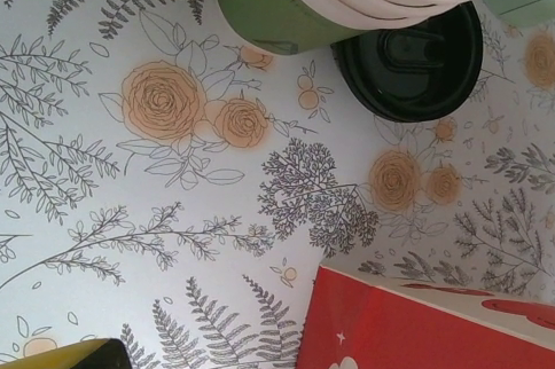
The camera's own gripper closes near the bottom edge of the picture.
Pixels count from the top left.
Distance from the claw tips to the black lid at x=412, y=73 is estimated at 21.5 cm.
